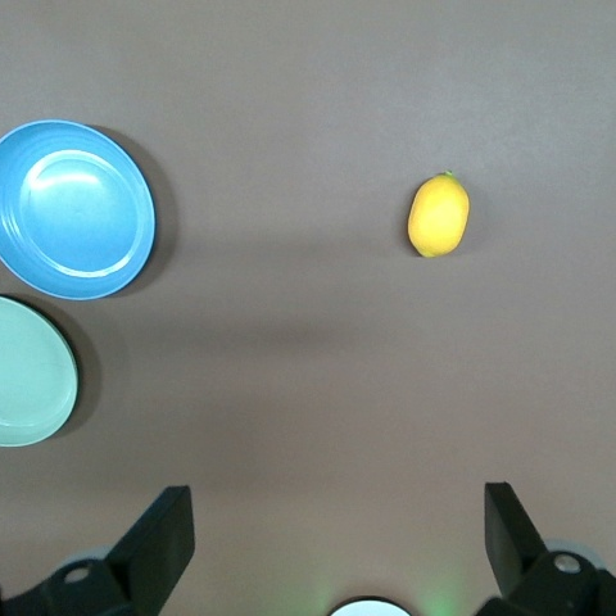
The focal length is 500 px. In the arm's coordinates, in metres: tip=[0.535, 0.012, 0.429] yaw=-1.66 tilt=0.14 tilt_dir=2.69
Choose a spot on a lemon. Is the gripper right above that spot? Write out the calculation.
Lemon: pixel (439, 212)
Where the gripper would land: (377, 273)
Error right in the image ≈ 0.066 m
Error up in the image ≈ 0.071 m
Image right, in the arm's axes = (cos(yaw), sin(yaw)) = (cos(-1.66), sin(-1.66)) = (-0.089, -0.996)
Image up, in the arm's axes = (-sin(yaw), cos(yaw)) = (0.996, -0.089)
Move = error right · image right + error up · image up = 0.066 · (-0.089, -0.996) + 0.071 · (0.996, -0.089) = (0.065, -0.072) m
New position = tip + move = (0.535, 0.012) + (0.065, -0.072) = (0.600, -0.060) m
Distance to move = √(0.065² + (-0.072)²) = 0.097 m
Lined up (within 0.02 m)? 0.097 ≥ 0.02, so no
